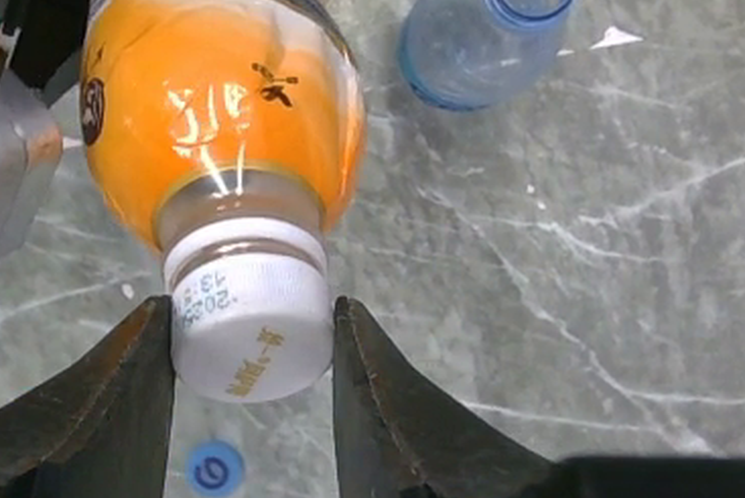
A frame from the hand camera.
[request] Which thirds line would the white cap seen at <254, 314> have to cross the centre of the frame to reach: right or left?
[reply] right
[request] If you need the longer item, which of the bottle seen at <222, 110> or the small round blue plastic cap seen at <214, 468> should you not choose?
[reply] the small round blue plastic cap
[request] If a short strip of tape had to go all the way around its width, which is it less likely to reach around, the small round blue plastic cap seen at <214, 468> or the bottle seen at <222, 110>?
[reply] the bottle
[request] If the bottle seen at <222, 110> and the small round blue plastic cap seen at <214, 468> were lined up directly in front of the lens without changing how far each is from it, which would be at least partly hidden, the small round blue plastic cap seen at <214, 468> or the bottle seen at <222, 110>?
[reply] the small round blue plastic cap
[request] In 'the small round blue plastic cap seen at <214, 468> is ___ the camera than the bottle seen at <222, 110>', which phrase, closer to or farther from, would make the sentence right?
[reply] farther from
[request] Picture a shutter sliding up over the image from the bottom. Which gets covered first: the white cap seen at <254, 314> or the bottle seen at <222, 110>?
[reply] the white cap
